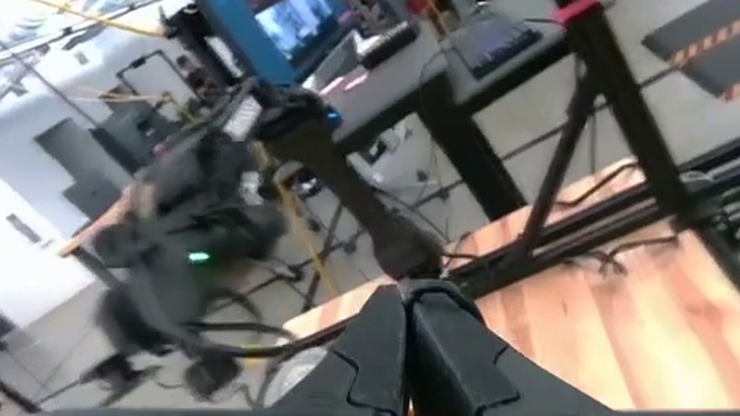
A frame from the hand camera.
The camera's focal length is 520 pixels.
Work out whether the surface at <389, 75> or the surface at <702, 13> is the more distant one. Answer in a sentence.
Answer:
The surface at <702, 13> sits farther back.
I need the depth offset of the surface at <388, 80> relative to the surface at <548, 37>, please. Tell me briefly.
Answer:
Around 0.8ft deeper.
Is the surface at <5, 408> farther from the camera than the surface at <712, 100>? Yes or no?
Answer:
yes
